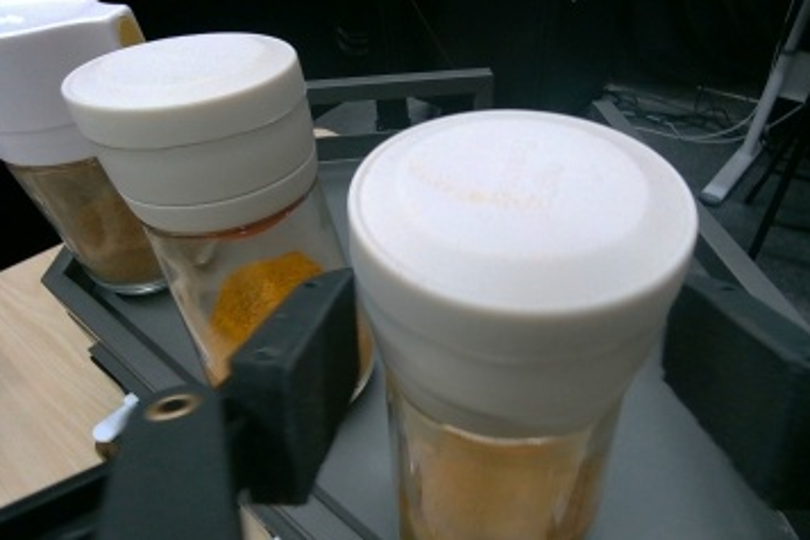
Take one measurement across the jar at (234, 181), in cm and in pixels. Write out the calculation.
Physical span ≈ 4.5 cm
Opposite edges: (146, 227), (313, 141)
Span in the image = √((313 − 146)² + (227 − 141)²) = 188 px
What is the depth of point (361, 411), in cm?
18.5
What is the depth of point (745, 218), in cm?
148.0
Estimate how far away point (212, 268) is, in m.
0.128
